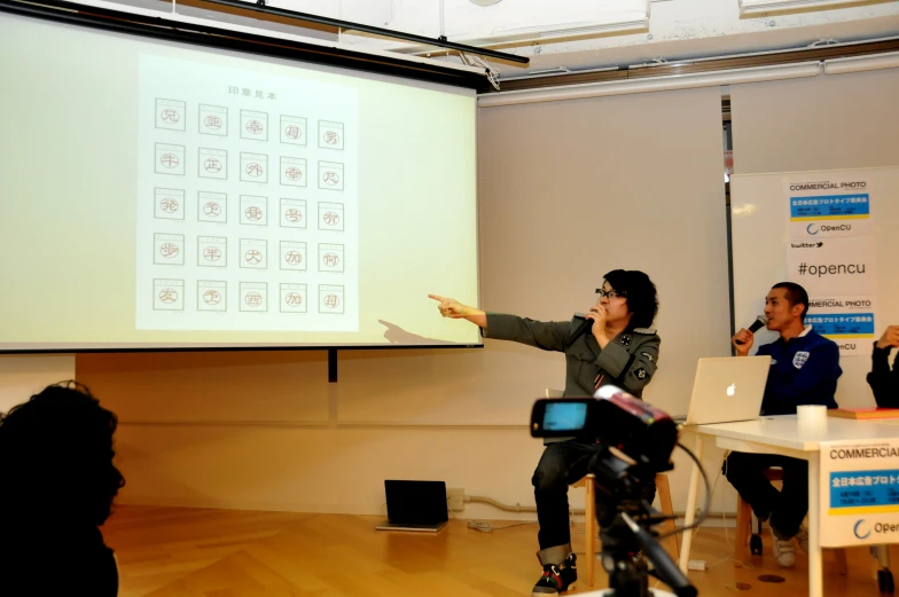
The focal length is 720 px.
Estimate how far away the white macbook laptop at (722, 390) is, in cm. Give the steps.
Endpoints: (685, 423), (770, 358)
Real size ≈ 37.6 cm
Apparent size = sqrt((770 - 685)^2 + (423 - 358)^2) = 107 px
Distance = focal length * real size / apparent size = 720 * 37.6 / 107 = 253.0 cm
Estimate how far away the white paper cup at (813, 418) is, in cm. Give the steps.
Endpoints: (796, 417), (827, 417)
Real size ≈ 9.8 cm
Apparent size = 827 - 796 = 31 px
Distance = focal length * real size / apparent size = 720 * 9.8 / 31 = 227.6 cm
